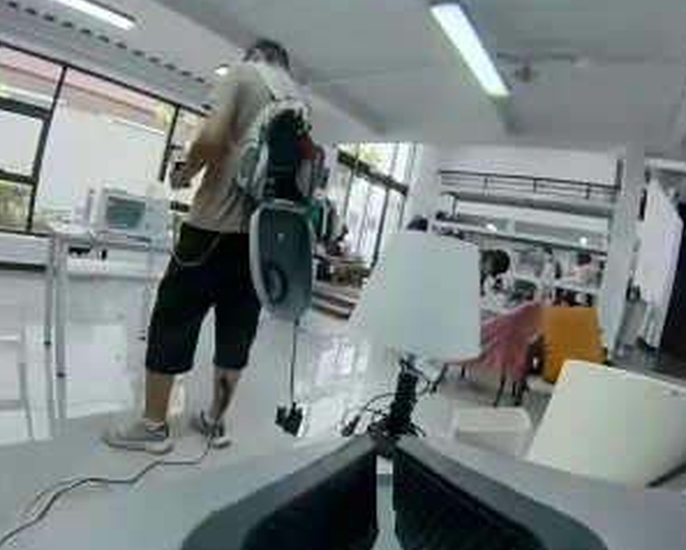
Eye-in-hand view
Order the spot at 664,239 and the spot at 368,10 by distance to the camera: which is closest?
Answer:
the spot at 368,10
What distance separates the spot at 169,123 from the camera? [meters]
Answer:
4.66 meters
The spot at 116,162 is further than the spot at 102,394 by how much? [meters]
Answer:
2.60 meters
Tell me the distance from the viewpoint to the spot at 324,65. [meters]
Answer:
3.52 meters
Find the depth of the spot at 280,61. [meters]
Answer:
1.38 meters
